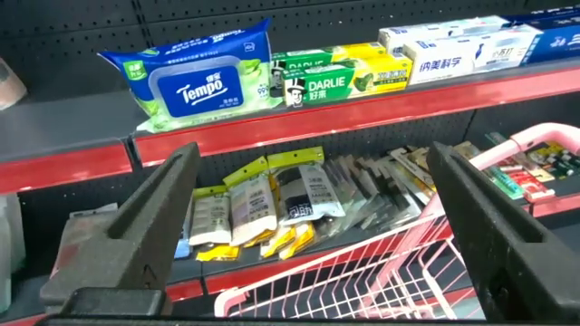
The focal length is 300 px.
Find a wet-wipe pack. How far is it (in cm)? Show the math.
Position in the image: (198, 80)
Endpoints: (132, 91), (269, 64)
Size in the image = √((269 − 132)² + (91 − 64)²) = 140 px
True size ≈ 17.3 cm
Depth = focal length × true size ÷ size in the image = 300 × 17.3 ÷ 140 = 37.1 cm
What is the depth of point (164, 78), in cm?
35.3
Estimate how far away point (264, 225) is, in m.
0.70
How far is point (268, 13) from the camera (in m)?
0.61
